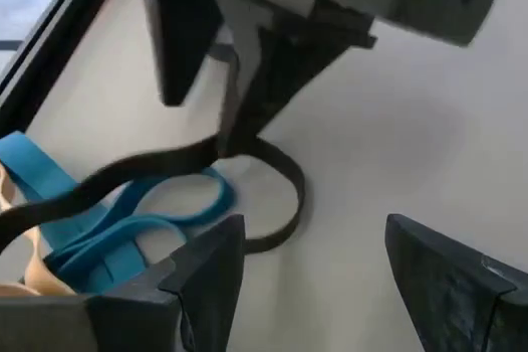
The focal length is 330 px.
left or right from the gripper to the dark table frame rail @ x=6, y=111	left
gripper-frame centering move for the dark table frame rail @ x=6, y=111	left: 7.5 in and up: 0.9 in
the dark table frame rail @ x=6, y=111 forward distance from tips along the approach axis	4.4 in
